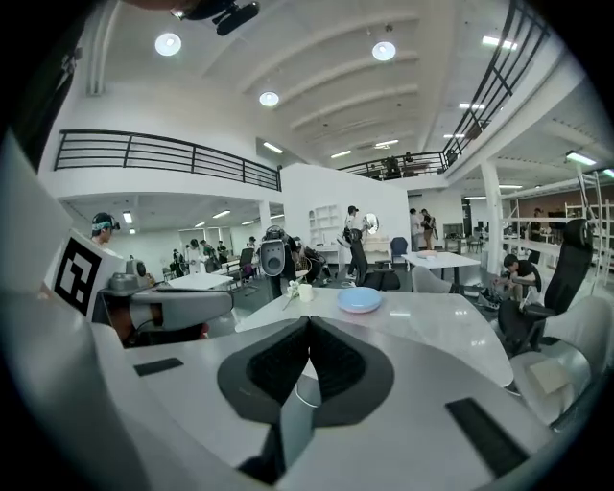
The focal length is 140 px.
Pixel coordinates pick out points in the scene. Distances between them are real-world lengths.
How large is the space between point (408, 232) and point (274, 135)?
6.07m

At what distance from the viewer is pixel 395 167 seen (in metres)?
4.76

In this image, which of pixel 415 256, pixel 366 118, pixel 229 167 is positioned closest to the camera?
pixel 415 256

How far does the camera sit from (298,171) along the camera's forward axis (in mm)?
4651

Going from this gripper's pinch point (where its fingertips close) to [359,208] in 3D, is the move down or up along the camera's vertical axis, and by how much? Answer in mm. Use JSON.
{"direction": "up", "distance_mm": 1151}

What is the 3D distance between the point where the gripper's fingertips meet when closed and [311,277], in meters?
3.18

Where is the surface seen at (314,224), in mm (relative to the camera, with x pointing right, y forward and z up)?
(125, 4547, 707)

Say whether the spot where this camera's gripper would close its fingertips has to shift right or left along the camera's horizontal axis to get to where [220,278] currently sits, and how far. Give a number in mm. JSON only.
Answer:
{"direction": "left", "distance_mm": 1118}

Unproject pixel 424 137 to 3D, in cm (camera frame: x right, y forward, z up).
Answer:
(518.3, 457.2, 497.9)

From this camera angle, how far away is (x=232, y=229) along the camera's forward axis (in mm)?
7342

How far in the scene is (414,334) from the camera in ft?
1.46

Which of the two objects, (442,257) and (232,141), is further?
(232,141)

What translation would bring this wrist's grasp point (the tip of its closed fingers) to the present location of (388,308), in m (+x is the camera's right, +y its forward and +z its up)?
(0.415, 0.566, -0.268)

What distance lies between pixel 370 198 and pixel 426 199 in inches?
121.57

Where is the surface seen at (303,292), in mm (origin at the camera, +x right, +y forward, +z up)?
(-42, 897, -293)

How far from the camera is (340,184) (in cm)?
407.6

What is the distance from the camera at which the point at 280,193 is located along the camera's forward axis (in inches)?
199.57

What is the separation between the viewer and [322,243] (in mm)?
4453

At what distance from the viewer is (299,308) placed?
2.692 feet

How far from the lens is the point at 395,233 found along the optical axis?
3553 mm

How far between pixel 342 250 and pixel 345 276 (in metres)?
0.90

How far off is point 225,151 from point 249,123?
5.601ft

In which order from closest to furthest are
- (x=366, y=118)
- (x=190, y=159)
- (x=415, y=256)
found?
(x=415, y=256) < (x=190, y=159) < (x=366, y=118)

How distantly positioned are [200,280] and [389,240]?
13.344 ft

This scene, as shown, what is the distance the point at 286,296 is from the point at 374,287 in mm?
1183

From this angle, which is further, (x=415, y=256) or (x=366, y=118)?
(x=366, y=118)

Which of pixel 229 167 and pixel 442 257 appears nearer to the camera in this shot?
pixel 442 257
